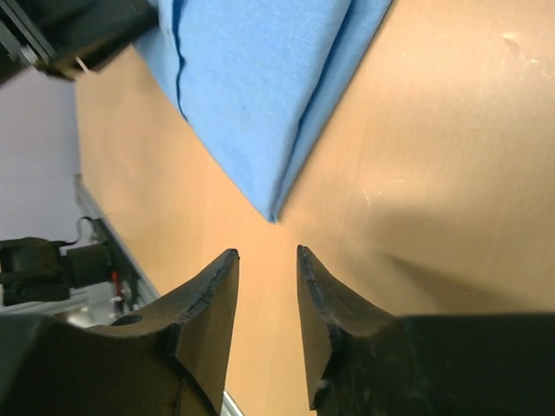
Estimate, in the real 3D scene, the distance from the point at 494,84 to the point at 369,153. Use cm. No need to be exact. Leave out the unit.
5
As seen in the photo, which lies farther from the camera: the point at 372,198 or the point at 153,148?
point at 153,148
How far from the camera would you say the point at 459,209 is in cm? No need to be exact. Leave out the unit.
13
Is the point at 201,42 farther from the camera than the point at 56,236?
no
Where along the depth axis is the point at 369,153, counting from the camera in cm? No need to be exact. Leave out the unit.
15
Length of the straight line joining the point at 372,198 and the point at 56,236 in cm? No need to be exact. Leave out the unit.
81
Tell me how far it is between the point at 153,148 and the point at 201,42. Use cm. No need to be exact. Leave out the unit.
16
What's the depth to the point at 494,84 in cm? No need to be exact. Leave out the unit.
11
